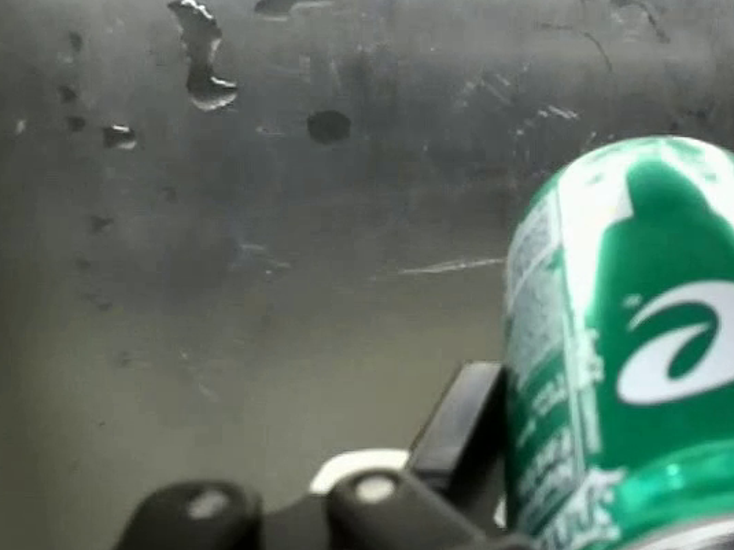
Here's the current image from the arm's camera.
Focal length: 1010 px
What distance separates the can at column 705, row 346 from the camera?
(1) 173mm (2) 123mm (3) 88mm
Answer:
(2) 123mm
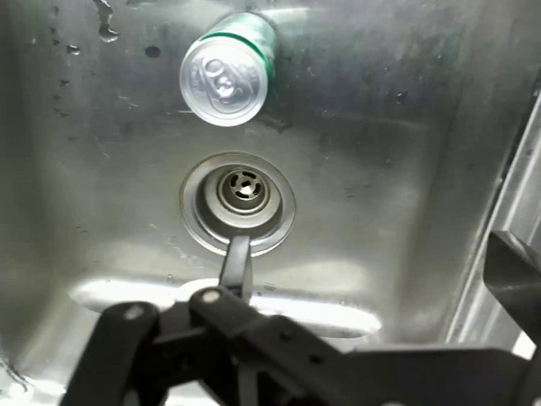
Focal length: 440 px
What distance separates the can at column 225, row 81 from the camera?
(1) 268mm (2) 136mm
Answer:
(1) 268mm
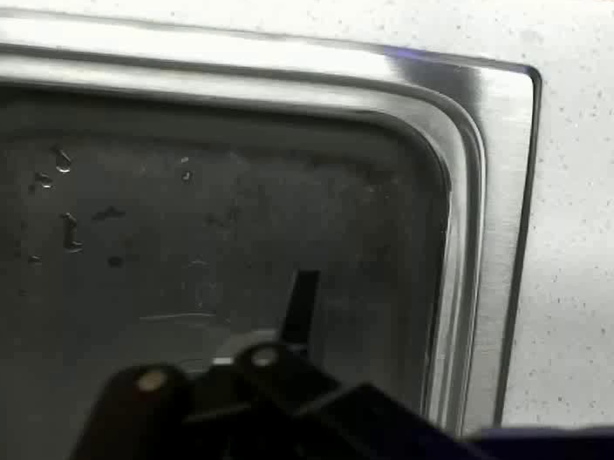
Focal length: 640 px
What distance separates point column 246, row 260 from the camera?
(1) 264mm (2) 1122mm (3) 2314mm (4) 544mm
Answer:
(4) 544mm
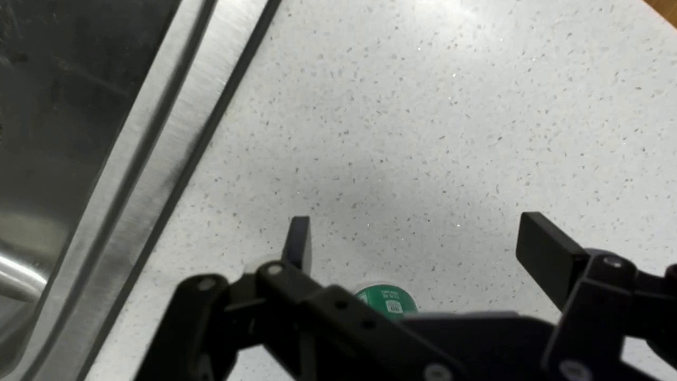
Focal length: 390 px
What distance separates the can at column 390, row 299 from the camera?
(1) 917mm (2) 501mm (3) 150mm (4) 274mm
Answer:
(4) 274mm
